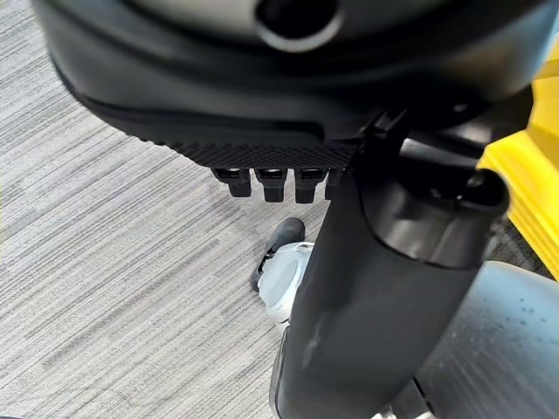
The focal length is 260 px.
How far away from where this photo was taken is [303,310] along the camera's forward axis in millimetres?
107

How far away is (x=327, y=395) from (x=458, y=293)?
0.08 m

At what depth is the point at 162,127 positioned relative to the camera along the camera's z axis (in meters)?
0.07

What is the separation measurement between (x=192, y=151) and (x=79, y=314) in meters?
0.64

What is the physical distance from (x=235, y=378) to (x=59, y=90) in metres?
0.72

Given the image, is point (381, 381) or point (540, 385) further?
point (381, 381)

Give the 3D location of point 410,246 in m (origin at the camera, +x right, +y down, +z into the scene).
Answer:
(0.029, 0.007, 0.066)

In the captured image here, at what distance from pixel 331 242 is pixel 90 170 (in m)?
0.65

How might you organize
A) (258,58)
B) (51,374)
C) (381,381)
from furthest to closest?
(51,374)
(381,381)
(258,58)

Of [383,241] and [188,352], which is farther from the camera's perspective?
[188,352]

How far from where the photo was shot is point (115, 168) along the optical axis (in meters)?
0.56

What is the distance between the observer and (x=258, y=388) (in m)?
0.56

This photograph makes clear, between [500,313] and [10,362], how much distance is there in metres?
0.82

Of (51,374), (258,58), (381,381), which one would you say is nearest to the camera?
(258,58)

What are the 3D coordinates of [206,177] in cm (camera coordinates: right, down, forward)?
(-18.5, -9.1, 57.6)

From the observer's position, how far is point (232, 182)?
162 millimetres

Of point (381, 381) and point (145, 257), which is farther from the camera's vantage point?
point (145, 257)

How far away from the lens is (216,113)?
6.5 centimetres

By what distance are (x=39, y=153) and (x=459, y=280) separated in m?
0.77

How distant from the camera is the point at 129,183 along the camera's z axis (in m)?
0.56

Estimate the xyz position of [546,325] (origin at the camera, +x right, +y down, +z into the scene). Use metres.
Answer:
(0.072, 0.030, 0.074)

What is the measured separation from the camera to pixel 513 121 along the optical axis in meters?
0.06

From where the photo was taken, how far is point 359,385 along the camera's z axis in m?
0.10
